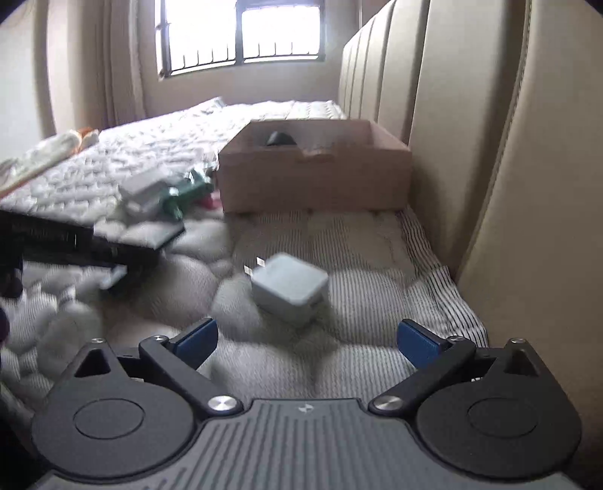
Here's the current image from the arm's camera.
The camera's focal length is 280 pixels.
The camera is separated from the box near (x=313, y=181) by 270 millimeters.
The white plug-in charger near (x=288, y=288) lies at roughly 162 millimeters from the camera.
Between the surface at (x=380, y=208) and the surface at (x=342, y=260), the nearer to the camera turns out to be the surface at (x=342, y=260).
